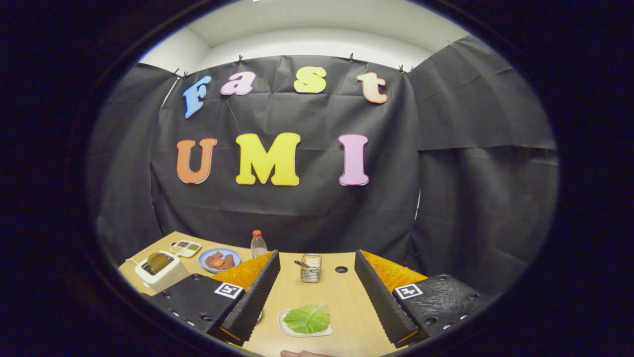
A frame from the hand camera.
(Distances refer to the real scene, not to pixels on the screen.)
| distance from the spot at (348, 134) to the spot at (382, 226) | 64.0 centimeters |
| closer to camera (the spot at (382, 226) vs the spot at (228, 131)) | The spot at (228, 131) |
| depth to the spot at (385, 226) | 87.0 centimeters |
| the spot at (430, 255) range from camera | 60.6 centimeters |
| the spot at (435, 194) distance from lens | 68.2 centimeters |
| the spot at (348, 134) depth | 81.3 centimeters |
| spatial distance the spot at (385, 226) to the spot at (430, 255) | 35.4 centimeters |
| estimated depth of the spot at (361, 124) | 80.9 centimeters |
